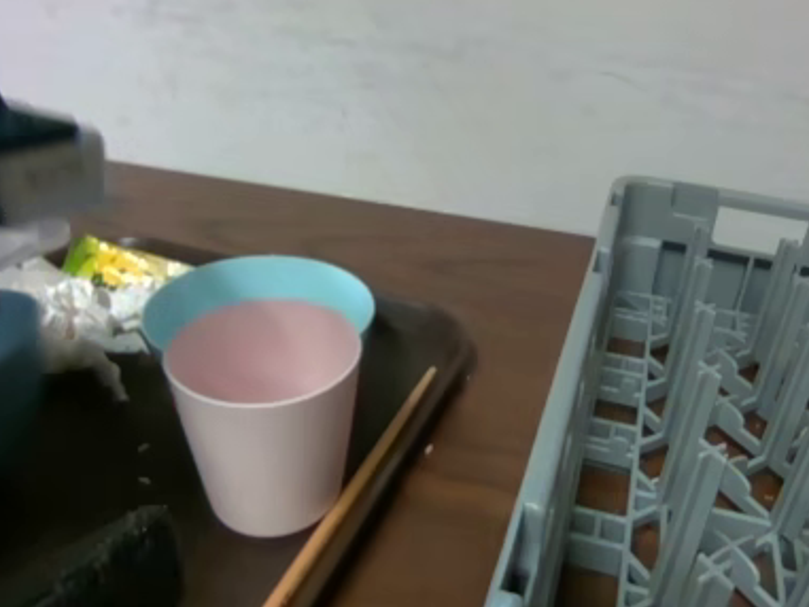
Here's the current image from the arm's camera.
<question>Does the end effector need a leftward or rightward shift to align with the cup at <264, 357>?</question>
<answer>Left</answer>
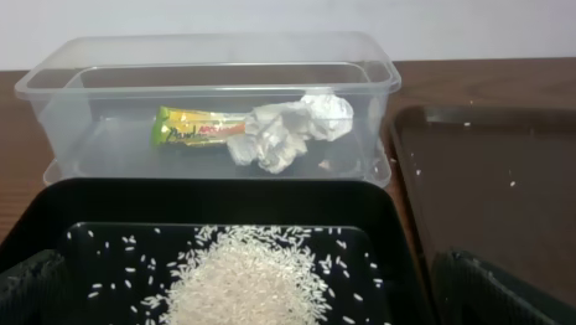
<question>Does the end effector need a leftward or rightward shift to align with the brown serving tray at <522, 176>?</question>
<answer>Right</answer>
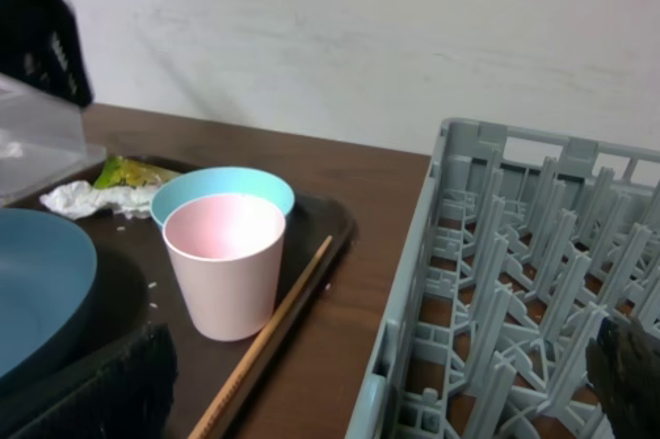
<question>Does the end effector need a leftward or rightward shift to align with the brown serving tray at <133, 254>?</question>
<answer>Left</answer>
